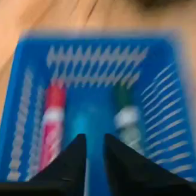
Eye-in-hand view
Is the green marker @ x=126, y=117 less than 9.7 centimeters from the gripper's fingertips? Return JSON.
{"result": true}
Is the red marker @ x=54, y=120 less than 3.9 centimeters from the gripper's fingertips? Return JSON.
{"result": false}
